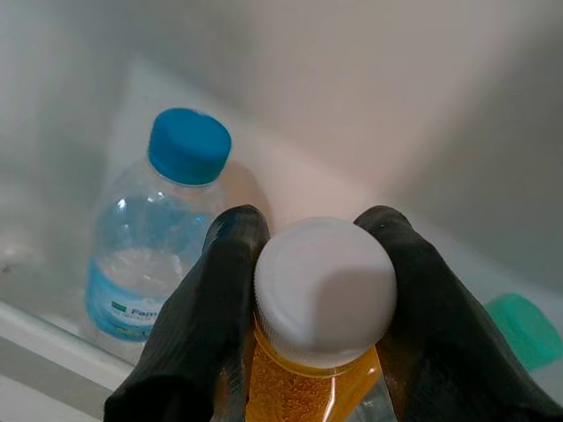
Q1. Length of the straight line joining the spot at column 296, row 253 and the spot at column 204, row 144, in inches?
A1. ~2.9 in

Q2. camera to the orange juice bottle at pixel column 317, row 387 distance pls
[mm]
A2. Estimated at 85 mm.

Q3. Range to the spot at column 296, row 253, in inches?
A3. Somewhere near 2.9 in.

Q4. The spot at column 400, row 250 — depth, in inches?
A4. I'd estimate 3.0 in.

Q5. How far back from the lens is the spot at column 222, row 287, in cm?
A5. Maybe 6.4 cm.

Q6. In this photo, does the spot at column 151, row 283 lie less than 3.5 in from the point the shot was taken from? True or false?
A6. false

